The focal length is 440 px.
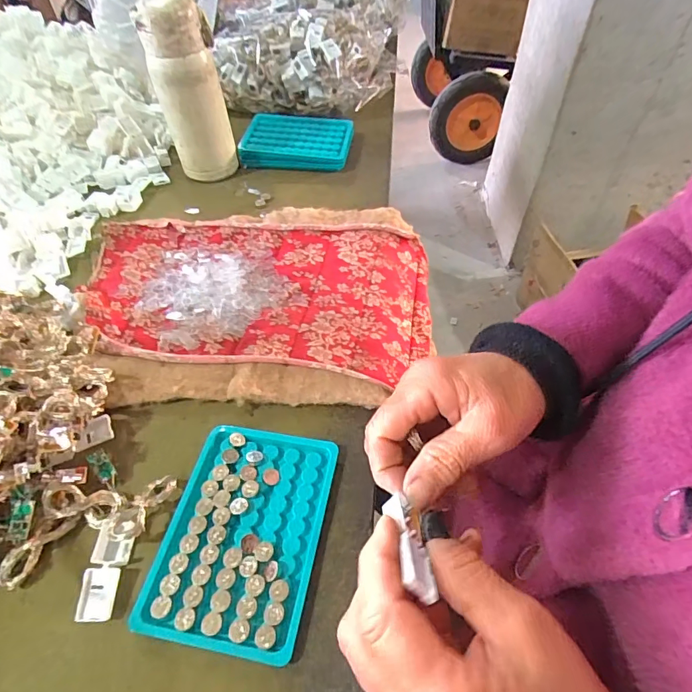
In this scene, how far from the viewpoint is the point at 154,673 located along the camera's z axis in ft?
0.798

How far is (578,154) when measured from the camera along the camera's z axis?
1.081 m

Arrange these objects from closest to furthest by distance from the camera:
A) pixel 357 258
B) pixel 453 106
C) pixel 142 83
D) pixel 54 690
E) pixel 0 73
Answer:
pixel 54 690
pixel 357 258
pixel 0 73
pixel 142 83
pixel 453 106

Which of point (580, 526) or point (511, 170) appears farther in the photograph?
point (511, 170)

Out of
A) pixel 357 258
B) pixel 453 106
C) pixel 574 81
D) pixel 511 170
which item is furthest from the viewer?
pixel 453 106

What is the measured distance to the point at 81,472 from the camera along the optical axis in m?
0.298

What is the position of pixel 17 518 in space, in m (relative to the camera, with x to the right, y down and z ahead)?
(-0.200, 0.105, 0.275)

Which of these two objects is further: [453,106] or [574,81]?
[453,106]

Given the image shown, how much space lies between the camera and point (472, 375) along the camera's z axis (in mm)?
249

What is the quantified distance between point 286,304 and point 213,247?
114mm

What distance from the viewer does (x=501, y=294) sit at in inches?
53.36

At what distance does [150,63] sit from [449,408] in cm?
45.4

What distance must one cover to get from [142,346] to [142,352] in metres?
0.016

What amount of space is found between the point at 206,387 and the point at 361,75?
1.583 feet

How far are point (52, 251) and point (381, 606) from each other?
0.462 metres

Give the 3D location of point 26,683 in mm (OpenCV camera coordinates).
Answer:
(-172, 182, 243)

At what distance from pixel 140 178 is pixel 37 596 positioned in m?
0.449

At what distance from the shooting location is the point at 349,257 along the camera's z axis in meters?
0.435

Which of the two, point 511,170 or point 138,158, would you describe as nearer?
point 138,158

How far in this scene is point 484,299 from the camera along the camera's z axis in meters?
1.335

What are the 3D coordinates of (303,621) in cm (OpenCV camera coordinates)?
(-2.4, 15.8, 25.4)

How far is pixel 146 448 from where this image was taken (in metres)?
0.329

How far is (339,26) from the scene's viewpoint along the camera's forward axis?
57.4 centimetres
